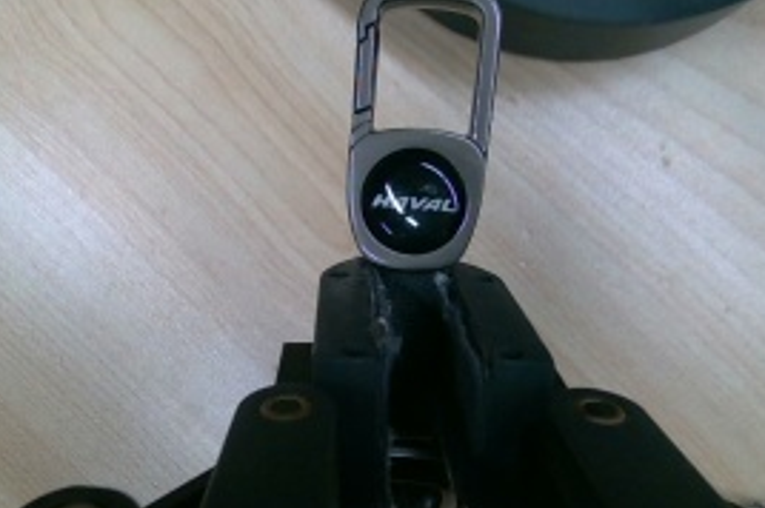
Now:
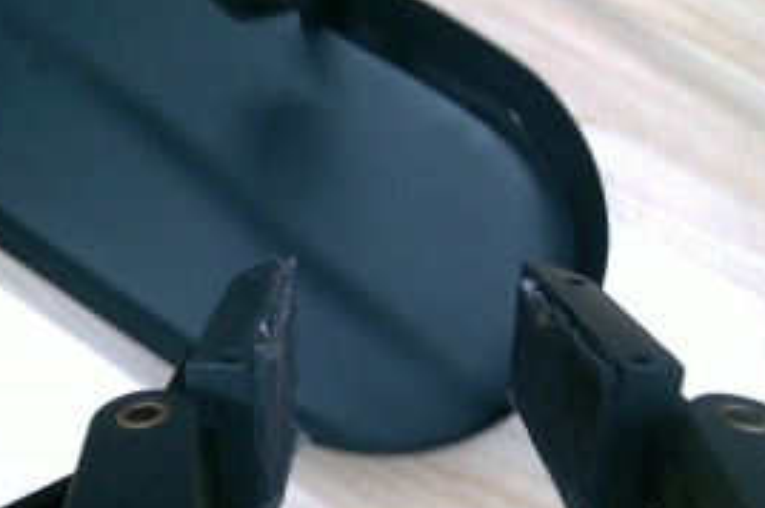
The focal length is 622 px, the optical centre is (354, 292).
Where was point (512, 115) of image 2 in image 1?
out of view
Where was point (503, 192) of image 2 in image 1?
out of view
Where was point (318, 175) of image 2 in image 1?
out of view
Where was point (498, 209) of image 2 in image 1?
out of view
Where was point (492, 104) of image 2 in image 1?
out of view
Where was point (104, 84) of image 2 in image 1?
out of view
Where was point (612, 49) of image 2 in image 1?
out of view
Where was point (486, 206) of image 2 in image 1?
out of view
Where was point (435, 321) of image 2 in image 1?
out of view
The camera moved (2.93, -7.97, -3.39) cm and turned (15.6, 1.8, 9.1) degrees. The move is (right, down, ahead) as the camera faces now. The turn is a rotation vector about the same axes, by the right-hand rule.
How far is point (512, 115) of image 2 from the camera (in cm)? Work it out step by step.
Match in image 1: out of view, so can't triangulate
Estimated depth: about 24.1 cm
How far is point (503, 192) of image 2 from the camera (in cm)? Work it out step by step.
Match in image 1: out of view, so can't triangulate
Estimated depth: about 23.8 cm
